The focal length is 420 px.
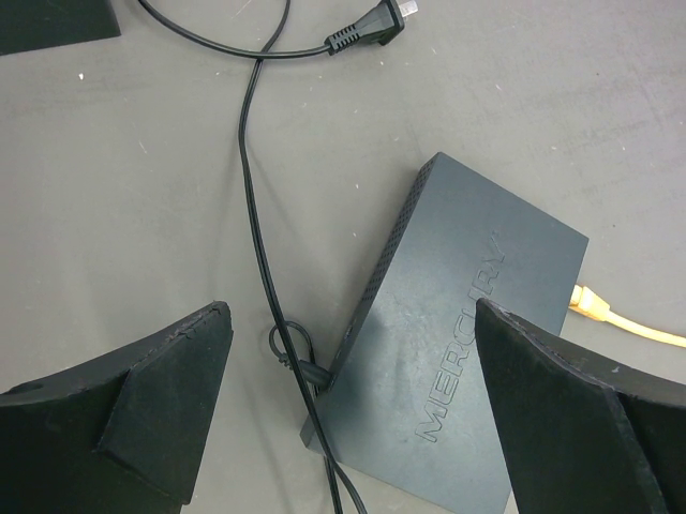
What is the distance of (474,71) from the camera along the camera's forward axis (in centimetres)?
26.4

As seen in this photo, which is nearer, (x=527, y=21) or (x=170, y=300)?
(x=170, y=300)

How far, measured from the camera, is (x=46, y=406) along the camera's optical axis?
62 mm

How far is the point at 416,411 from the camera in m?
0.191

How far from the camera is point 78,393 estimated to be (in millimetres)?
71

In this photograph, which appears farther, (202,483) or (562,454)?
(202,483)

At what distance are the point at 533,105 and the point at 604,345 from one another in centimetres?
15.6

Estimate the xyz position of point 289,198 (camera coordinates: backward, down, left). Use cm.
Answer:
(-22.3, -3.1, 3.1)

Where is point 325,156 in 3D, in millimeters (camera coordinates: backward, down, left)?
(-232, -56, 13)

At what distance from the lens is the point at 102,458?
0.075m

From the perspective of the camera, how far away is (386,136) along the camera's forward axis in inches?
9.53

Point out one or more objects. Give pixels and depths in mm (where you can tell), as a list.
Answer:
- black lead [255,216]: 217 mm
- switch [461,322]: 203 mm
- yellow cable [622,322]

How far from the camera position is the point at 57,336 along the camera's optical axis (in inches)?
7.40

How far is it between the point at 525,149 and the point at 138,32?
0.233 m

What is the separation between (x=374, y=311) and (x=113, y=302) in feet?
0.404

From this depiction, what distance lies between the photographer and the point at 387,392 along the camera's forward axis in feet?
0.623

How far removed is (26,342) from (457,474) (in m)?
0.204

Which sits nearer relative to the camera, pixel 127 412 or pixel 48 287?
pixel 127 412
